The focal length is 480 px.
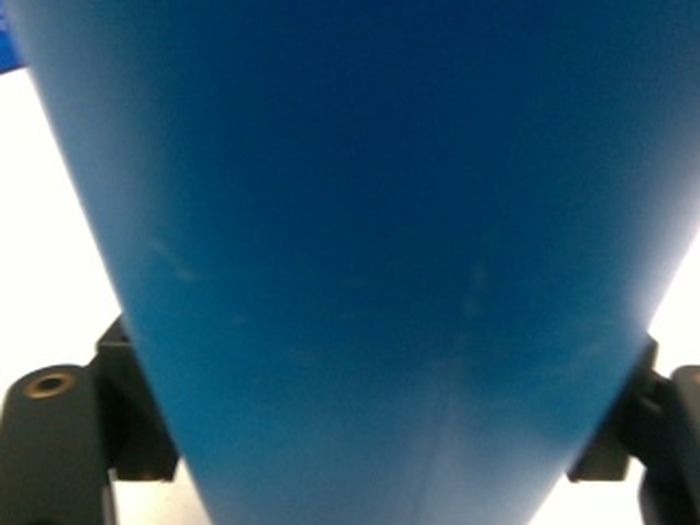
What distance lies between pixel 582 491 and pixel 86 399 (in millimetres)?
120

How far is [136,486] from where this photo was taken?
13.0 cm

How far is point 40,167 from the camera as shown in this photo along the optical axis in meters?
0.24

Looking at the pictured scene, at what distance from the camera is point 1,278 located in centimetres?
18.2

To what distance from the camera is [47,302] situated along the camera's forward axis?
0.572 ft

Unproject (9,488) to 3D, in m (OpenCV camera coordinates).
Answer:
(-0.037, 0.025, 0.048)

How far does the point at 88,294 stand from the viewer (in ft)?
0.58

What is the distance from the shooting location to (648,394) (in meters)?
0.08

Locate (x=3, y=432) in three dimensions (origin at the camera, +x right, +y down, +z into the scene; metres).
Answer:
(-0.044, 0.022, 0.056)

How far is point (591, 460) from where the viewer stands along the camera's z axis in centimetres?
8.4

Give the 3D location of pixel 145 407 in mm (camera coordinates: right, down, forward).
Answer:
(-34, 24, 75)

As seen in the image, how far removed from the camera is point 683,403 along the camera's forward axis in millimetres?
69

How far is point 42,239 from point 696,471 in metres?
0.23

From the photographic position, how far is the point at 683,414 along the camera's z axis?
68mm

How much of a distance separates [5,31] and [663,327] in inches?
16.48
